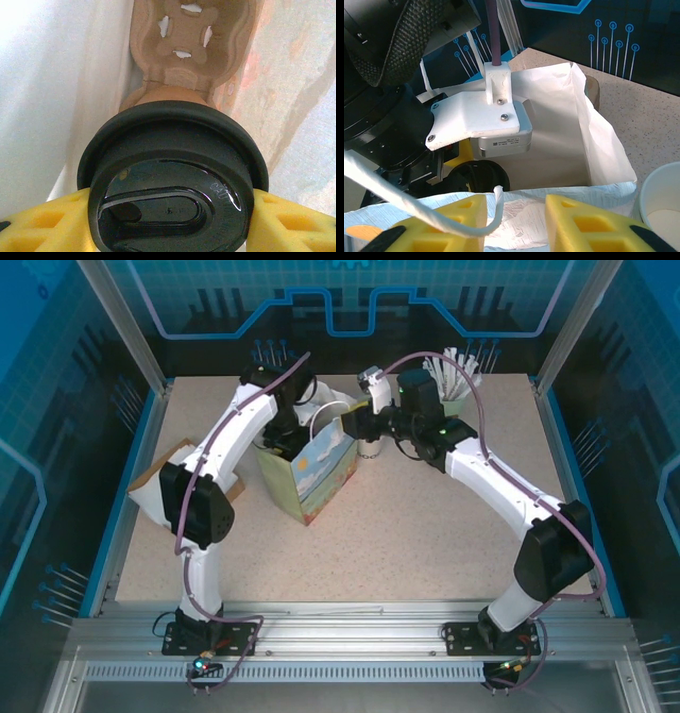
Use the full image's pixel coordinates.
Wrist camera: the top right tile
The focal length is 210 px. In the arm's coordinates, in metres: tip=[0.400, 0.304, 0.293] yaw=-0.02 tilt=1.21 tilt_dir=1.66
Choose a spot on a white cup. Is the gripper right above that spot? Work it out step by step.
White cup: at (664, 205)
Spot straight below the gripper: (534, 231)
Error right in the picture ≈ 0.121 m
Error up in the picture ≈ 0.050 m
Picture right, in the arm's axes = (cos(yaw), sin(yaw)) = (cos(-0.02), sin(-0.02)) = (1.000, -0.020)
Picture up, in the arm's axes = (-sin(yaw), cos(yaw)) = (0.020, 1.000)
Move = error right × picture right + error up × picture up = 0.121 × (1.000, -0.020) + 0.050 × (0.020, 1.000) = (0.122, 0.048) m
Target = tip + move = (0.400, 0.304) + (0.122, 0.048) = (0.522, 0.352) m
Distance to move = √(0.122² + 0.048²) = 0.131 m
Lined up (within 0.02 m)? 0.131 ≥ 0.02, so no
